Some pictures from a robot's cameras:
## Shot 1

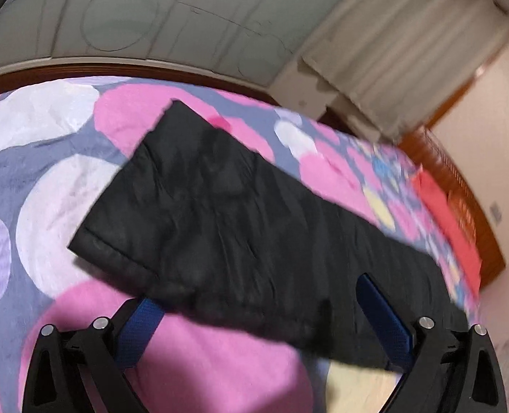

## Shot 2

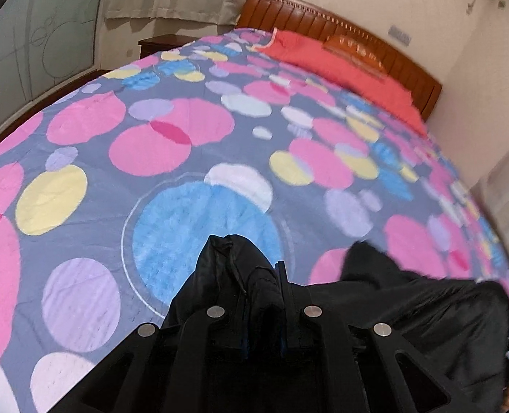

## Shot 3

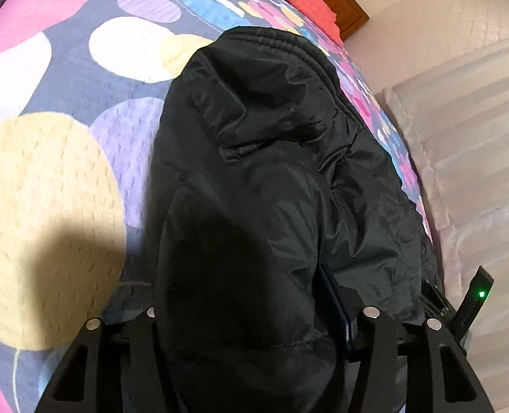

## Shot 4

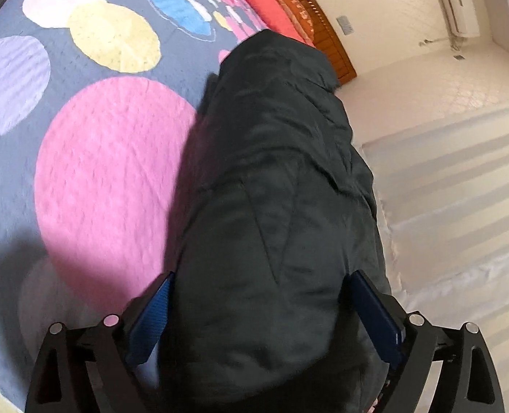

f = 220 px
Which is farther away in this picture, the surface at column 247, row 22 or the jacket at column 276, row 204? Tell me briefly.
The surface at column 247, row 22 is the farther one.
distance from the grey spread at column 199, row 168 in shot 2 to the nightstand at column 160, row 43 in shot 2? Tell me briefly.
Roughly 1298 mm.
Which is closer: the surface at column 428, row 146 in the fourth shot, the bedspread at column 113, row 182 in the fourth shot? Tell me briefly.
Should be the bedspread at column 113, row 182 in the fourth shot.
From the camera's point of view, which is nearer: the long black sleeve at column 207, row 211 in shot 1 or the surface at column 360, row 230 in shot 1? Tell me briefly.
The long black sleeve at column 207, row 211 in shot 1 sits closer.
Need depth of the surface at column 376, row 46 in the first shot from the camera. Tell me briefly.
It's about 1303 mm away.
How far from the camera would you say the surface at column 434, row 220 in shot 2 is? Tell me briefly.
Looks like 365 mm.
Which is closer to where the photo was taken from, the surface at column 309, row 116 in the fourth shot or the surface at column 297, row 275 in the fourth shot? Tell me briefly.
The nearer one is the surface at column 297, row 275 in the fourth shot.
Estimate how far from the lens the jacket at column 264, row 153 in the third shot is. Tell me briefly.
About 128 mm from the camera.
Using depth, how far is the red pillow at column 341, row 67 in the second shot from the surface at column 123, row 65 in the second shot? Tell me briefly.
~1725 mm
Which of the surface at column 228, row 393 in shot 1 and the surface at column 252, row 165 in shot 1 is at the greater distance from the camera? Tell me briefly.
The surface at column 252, row 165 in shot 1, it's more distant.
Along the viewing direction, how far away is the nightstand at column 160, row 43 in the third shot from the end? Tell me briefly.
Roughly 1002 mm from the viewpoint.
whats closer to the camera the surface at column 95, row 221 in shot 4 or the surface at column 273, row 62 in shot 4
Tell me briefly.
The closer one is the surface at column 95, row 221 in shot 4.
